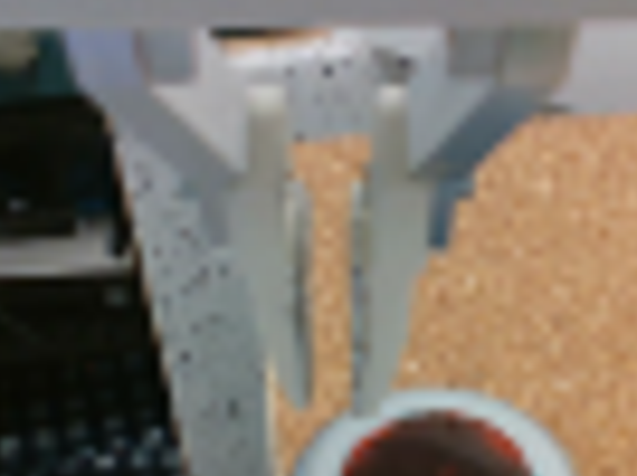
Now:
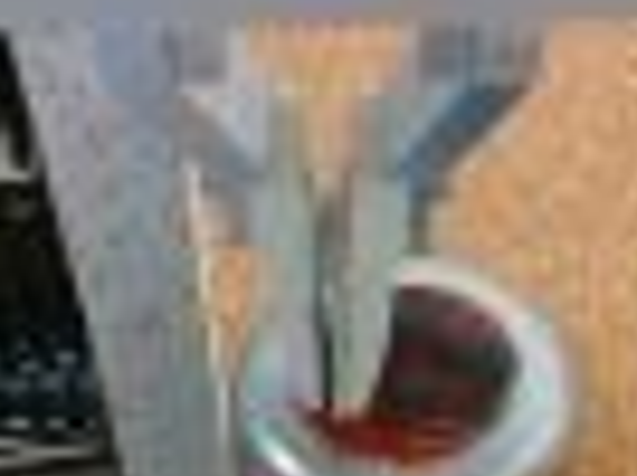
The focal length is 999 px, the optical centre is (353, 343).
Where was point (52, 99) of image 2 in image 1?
[149, 201]
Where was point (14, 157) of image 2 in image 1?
[113, 250]
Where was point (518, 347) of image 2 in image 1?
[536, 470]
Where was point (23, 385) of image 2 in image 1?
[112, 461]
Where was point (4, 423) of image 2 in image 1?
out of view
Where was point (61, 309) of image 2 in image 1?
[150, 390]
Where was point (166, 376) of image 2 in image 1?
[245, 459]
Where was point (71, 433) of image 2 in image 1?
out of view
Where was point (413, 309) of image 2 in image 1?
[442, 432]
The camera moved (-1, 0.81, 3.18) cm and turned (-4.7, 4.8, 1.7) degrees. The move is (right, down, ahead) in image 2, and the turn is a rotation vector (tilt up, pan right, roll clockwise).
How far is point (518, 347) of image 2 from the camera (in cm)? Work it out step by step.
Same point in image 1: (536, 470)
Lens distortion: small
With the camera's turn undone = (536, 470) rotated by (4.7, -4.8, -1.7) degrees = (452, 382)
Disparity in x = 452 - 518 = -66 px
Pixels from centre = 452 - 353 = 99 px
Depth = (focal length · move right - pixels from centre · move ahead) / disparity = (999 · (-1) - 99 · 3.18) / (-66) = (-999 - 314.82) / (-66) = -1313.82 / (-66) = 19.9 cm
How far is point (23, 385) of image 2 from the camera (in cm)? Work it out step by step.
Same point in image 1: (112, 461)
Lens distortion: small
With the camera's turn undone = (112, 461) rotated by (4.7, -4.8, -1.7) degrees = (26, 389)
Disparity in y = 389 - 385 = 4 px, too small to triangulate
Estimated depth ≈ 168.4 cm
